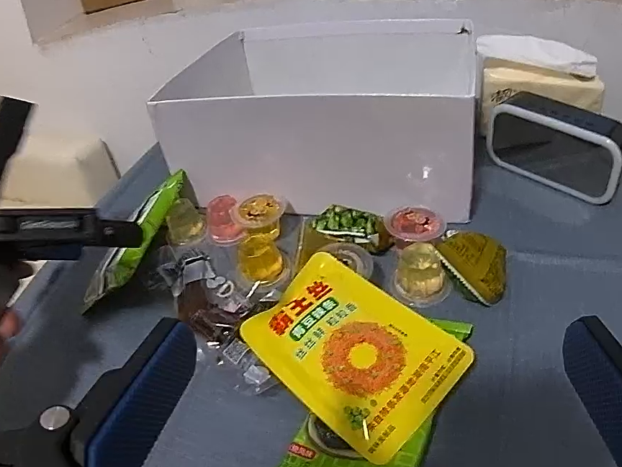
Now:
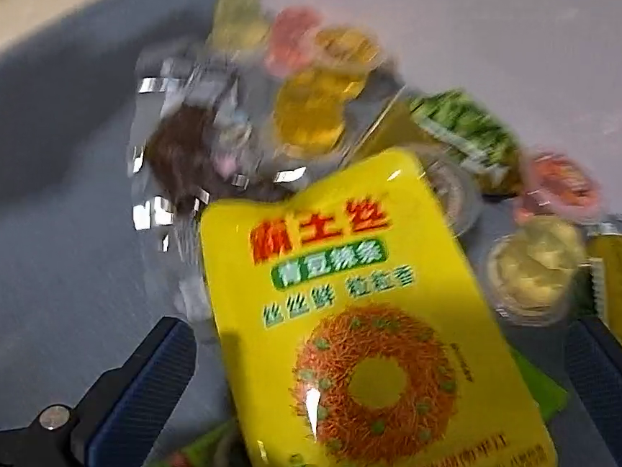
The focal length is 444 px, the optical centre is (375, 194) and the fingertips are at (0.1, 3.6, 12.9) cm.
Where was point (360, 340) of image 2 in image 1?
[345, 342]
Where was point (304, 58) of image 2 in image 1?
[236, 227]
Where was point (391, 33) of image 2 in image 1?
[280, 190]
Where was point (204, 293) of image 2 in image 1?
[259, 367]
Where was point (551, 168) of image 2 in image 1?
[404, 218]
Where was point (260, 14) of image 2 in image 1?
[196, 212]
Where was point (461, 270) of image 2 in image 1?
[379, 292]
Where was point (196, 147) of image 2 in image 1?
[207, 306]
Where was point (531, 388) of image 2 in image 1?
[444, 328]
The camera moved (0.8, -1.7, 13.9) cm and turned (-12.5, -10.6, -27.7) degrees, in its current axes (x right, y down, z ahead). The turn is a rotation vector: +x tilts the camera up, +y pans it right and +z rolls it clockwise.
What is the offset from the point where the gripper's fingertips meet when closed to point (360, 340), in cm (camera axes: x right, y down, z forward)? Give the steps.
Match in image 1: (345, 342)
Lens distortion: small
With the camera's turn undone = (345, 342) rotated by (12.5, 10.6, 27.7) degrees = (384, 233)
Parallax in y = 233 - 340 = -107 px
Pixels from centre = 233 - 194 = 39 px
Depth = (focal length × move down - pixels from centre × move ahead) / parallax = (444 × (-1.7) - 39 × 13.9) / (-107) = (-754.8 - 542.1) / (-107) = -1296.9 / (-107) = 12.1 cm
Right of the camera = (x - centre x) × depth / focal length = (360 - 375) × 12.1 / 444 = -0.4 cm
Down from the camera = (y - centre y) × depth / focal length = (340 - 194) × 12.1 / 444 = 4.0 cm
From the fingertips = (right, down, depth) - fingertips = (-0.4, 4.0, 12.1) - (0.1, 3.6, 12.9) = (-0.5, 0.4, -0.8) cm
Is that point where the fingertips would close? yes
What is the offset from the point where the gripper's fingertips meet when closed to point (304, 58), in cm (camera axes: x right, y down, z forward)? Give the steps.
Match in image 1: (236, 227)
Lens distortion: too large to triangulate
Estimated depth ≈ 21.5 cm
Right of the camera ≈ -3.6 cm
Down from the camera ≈ -6.9 cm
From the fingertips = (right, down, depth) - fingertips = (-3.6, -6.9, 21.5) - (0.1, 3.6, 12.9) = (-3.7, -10.5, 8.6) cm
Is that point where the fingertips would close? no
